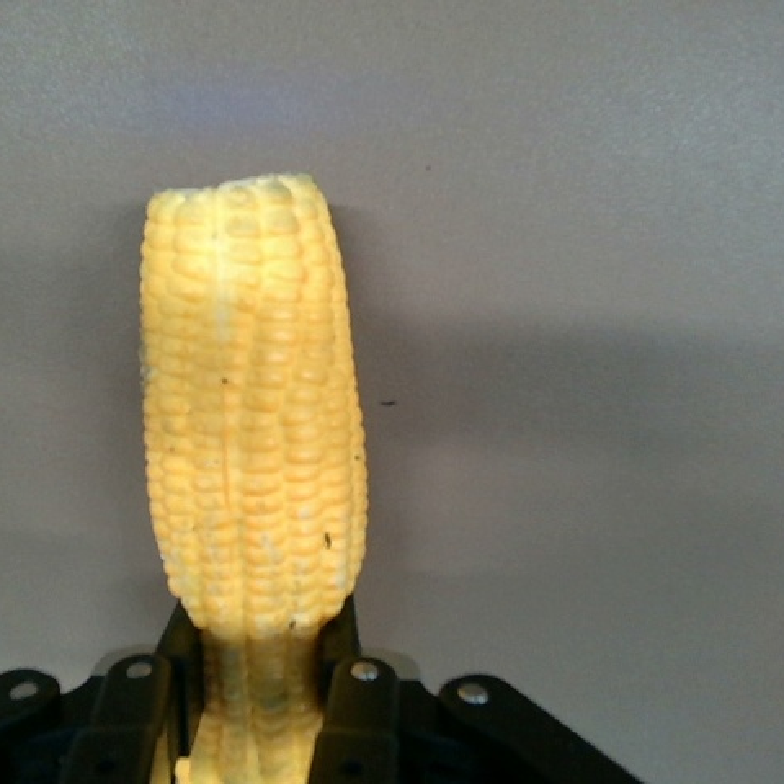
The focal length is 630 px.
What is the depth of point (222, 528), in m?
0.12
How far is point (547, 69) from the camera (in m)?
0.14
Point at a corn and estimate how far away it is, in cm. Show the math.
Pixel: (255, 461)
Endpoints: (150, 488), (365, 474)
Span in pixels = sqrt((365 - 150)^2 + (488 - 474)^2) = 215 px
Real span ≈ 4.2 cm
Distance = focal length * real span / span in pixels = 630 * 4.2 / 215 = 12.3 cm
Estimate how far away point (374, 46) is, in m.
0.14
